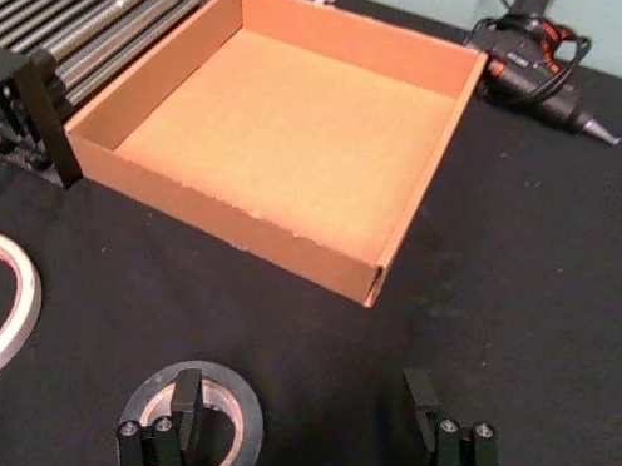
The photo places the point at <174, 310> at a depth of 10 in.
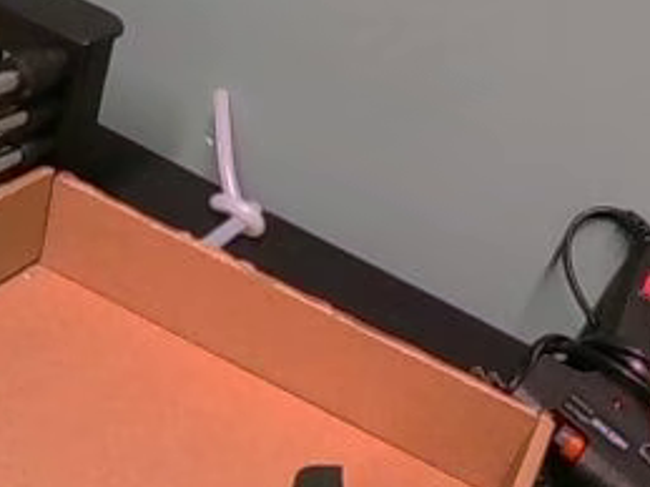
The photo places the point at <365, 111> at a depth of 17 in.
